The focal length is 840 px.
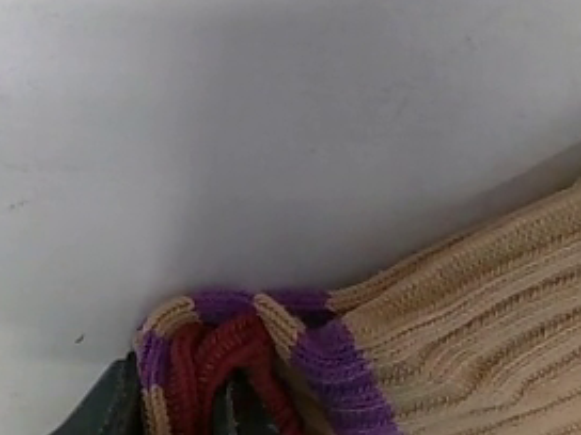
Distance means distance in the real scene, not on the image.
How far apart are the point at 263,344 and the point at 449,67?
5.5 cm

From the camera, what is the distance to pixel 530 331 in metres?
0.15

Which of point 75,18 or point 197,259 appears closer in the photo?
point 75,18

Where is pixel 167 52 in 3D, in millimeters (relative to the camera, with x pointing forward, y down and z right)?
(116, -23, -17)

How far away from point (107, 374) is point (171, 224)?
26 mm

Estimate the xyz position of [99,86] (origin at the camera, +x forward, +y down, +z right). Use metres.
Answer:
(0.116, -0.018, -0.027)

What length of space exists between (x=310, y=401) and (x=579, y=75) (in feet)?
0.23

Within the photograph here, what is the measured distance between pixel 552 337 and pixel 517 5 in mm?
62

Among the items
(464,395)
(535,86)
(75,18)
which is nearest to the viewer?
(75,18)

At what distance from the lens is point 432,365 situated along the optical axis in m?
0.15

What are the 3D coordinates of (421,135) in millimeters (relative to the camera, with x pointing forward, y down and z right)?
(134, -13, 20)

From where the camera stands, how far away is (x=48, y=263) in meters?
0.13

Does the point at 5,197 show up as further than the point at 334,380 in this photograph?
No

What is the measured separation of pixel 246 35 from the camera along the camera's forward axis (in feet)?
0.38

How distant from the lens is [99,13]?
110mm

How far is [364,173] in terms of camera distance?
136 millimetres

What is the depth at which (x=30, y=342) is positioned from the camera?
5.65 inches

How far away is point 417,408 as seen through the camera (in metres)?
0.15

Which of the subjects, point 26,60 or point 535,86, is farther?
point 535,86

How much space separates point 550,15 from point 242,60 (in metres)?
0.04

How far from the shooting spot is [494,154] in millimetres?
139

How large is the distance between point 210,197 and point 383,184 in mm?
28

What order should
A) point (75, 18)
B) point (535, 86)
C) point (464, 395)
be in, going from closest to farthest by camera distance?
point (75, 18) < point (535, 86) < point (464, 395)
